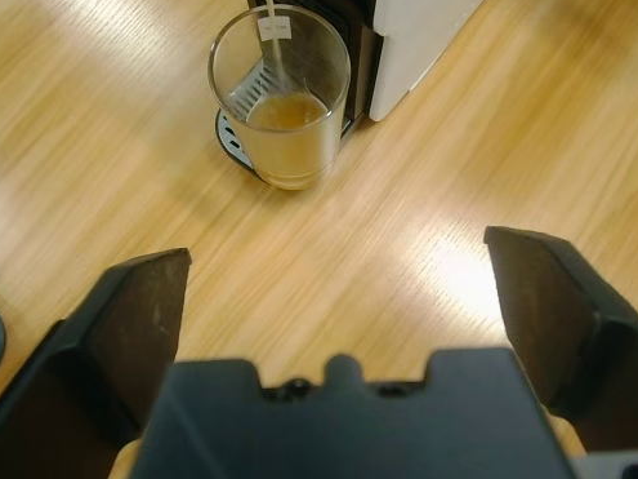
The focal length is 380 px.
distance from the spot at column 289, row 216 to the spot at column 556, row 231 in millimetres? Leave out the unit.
208

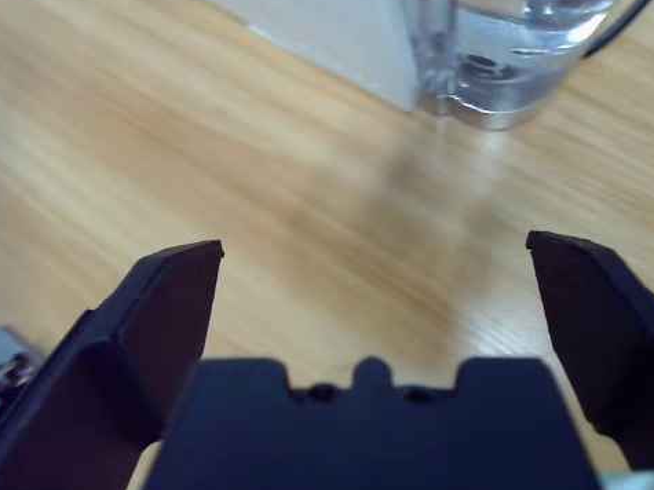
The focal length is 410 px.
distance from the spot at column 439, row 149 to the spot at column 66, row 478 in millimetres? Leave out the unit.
223

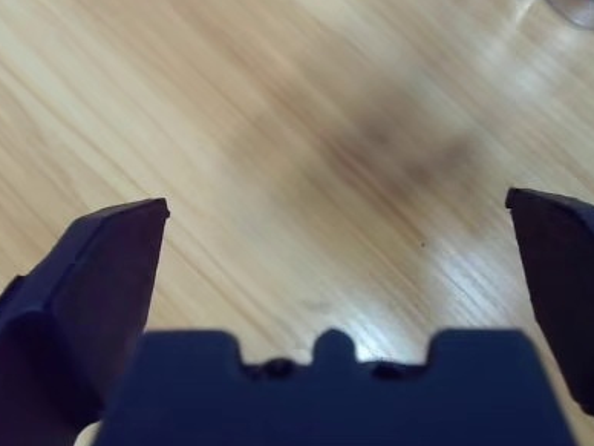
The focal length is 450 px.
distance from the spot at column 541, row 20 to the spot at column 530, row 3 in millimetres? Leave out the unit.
8

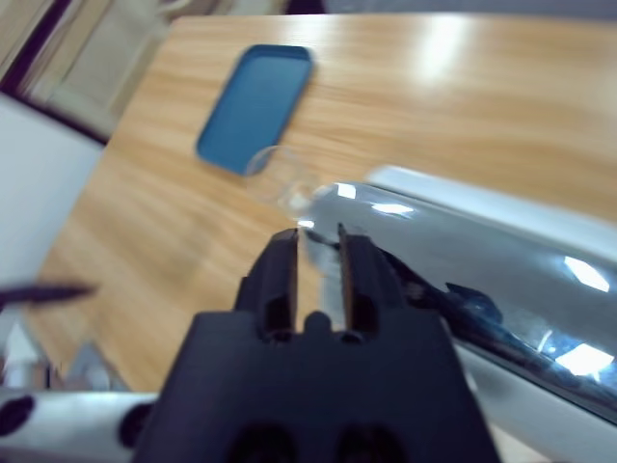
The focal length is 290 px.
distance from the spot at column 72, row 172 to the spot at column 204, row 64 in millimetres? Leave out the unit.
409

